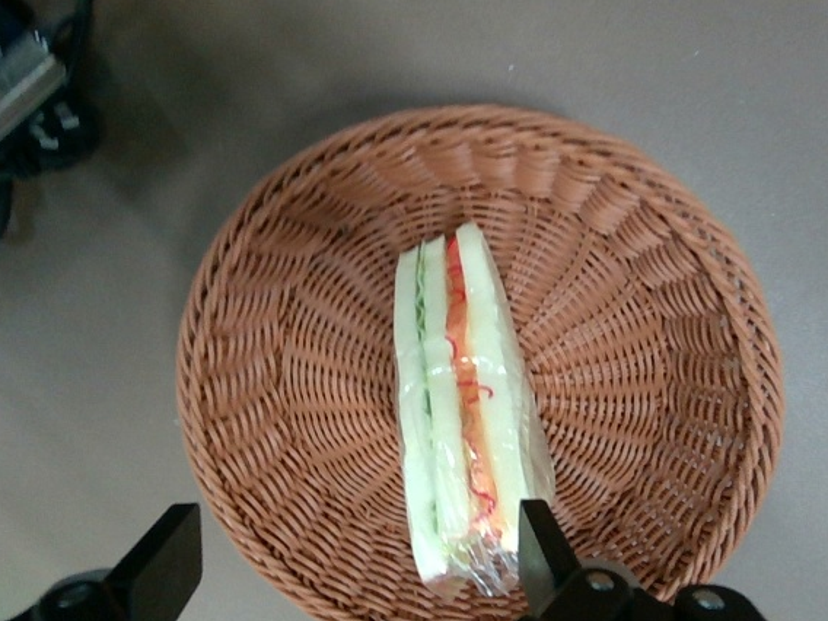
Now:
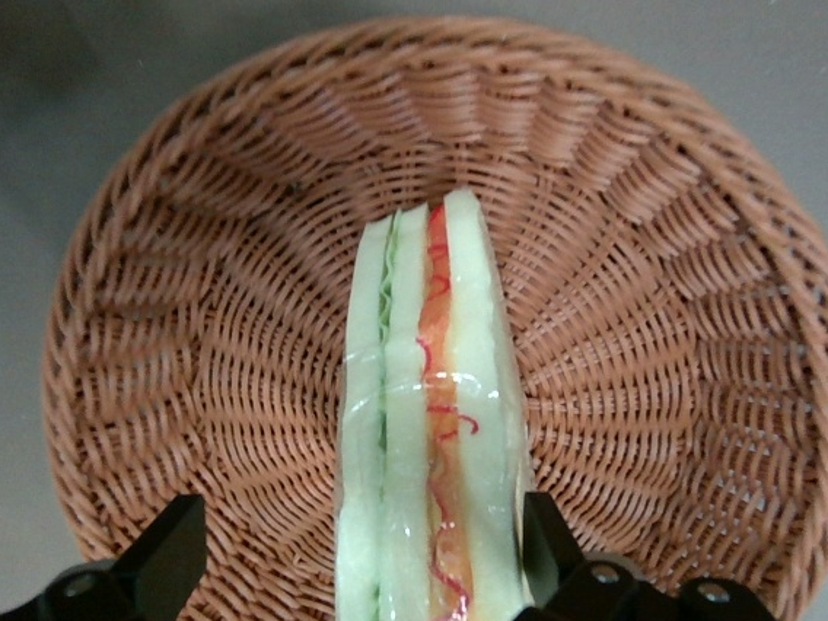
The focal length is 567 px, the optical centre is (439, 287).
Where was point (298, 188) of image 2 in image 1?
[346, 231]
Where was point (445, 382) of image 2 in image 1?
[467, 364]
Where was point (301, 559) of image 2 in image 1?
[371, 513]
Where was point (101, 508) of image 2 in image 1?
[224, 479]
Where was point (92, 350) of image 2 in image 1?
[210, 364]
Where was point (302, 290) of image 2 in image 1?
[356, 307]
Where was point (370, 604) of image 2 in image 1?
[430, 514]
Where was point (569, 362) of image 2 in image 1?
[562, 344]
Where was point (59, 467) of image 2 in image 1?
[193, 451]
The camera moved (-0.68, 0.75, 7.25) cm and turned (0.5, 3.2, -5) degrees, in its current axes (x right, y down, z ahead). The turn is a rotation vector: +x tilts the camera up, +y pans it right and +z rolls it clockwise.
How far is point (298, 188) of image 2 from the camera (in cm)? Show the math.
Match in image 1: (346, 231)
Lens distortion: small
Without the rotation = (346, 231) rotated by (-0.5, -3.2, 5) degrees = (318, 226)
Parallax in y = 226 - 188 = 38 px
Pixels from centre = 226 - 287 = -61 px
Depth = (focal length * move down - pixels from centre * move ahead) / parallax = (567 * 0.75 - (-61) * 7.25) / 38 = (425.25 - (-442.25)) / 38 = 867.5 / 38 = 22.8 cm
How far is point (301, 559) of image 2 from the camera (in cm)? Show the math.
Match in image 1: (371, 513)
Lens distortion: small
Without the rotation = (371, 513) rotated by (-0.5, -3.2, 5) degrees = (318, 513)
Parallax in y = 513 - 559 = -46 px
Pixels from centre = 513 - 287 = 226 px
Depth = (focal length * move down - pixels from centre * move ahead) / parallax = (567 * 0.75 - 226 * 7.25) / (-46) = (425.25 - 1638.5) / (-46) = -1213.25 / (-46) = 26.4 cm
